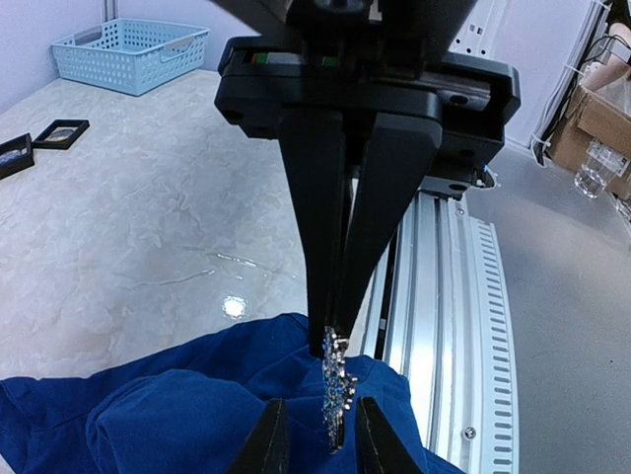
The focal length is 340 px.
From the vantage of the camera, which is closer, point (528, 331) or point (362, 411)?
point (362, 411)

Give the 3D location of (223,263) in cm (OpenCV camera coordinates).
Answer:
(-8.3, 2.6, 30.7)

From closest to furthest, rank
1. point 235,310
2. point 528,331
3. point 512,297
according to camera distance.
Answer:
1. point 235,310
2. point 528,331
3. point 512,297

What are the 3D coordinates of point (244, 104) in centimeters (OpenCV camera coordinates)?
(-2.2, -4.1, 10.1)

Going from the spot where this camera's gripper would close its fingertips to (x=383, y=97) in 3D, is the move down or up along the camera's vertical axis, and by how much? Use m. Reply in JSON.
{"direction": "up", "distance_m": 0.091}

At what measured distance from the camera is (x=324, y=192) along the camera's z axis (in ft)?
0.312

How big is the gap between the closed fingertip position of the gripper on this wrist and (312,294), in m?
0.036

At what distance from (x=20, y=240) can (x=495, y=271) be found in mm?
522

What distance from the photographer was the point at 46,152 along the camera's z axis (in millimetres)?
377

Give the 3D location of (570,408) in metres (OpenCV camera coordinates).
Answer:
(0.246, 0.167, 0.241)

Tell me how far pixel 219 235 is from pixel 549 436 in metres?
0.366

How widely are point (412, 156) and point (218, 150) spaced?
381mm

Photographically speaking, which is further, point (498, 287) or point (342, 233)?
point (498, 287)

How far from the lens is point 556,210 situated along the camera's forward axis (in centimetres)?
47.8

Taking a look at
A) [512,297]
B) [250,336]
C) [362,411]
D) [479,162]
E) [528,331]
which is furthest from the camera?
[512,297]

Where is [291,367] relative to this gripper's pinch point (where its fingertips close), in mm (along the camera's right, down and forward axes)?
(-16, 37, 129)

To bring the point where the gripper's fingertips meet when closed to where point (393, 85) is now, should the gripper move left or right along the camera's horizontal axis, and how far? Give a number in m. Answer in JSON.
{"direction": "right", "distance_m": 0.023}

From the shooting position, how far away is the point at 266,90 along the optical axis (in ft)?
0.320

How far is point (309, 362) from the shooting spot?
22.5cm

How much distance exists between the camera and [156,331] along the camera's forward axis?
247mm

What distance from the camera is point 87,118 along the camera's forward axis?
0.449 m

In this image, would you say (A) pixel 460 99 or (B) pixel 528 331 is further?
(B) pixel 528 331

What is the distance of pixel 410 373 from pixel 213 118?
431 millimetres

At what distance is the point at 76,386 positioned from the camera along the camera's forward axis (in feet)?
0.613

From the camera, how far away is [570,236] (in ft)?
1.427

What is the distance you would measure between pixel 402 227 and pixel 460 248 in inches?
2.86

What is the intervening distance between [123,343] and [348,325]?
8.39 inches
